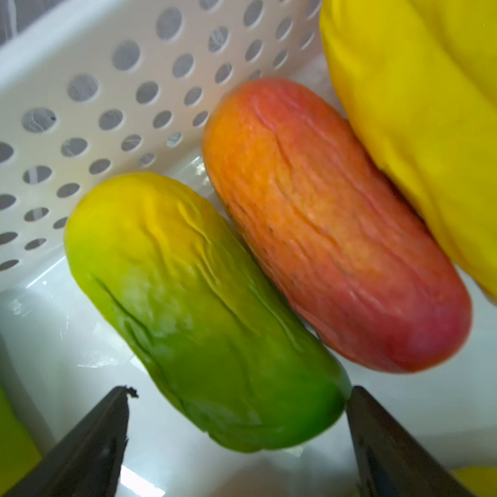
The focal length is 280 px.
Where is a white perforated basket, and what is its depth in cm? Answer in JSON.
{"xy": [93, 99], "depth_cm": 8.2}
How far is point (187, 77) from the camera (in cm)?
9.7
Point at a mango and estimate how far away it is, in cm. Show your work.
Position in the image: (339, 240)
Edge pixels: (228, 94), (433, 365)
Apparent span = √((433 − 228)² + (365 − 94)²) = 340 px
Actual span ≈ 10.5 cm
Distance = focal length × actual span / apparent span = 280 × 10.5 / 340 = 8.6 cm
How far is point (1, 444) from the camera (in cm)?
10.9
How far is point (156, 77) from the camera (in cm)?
8.9
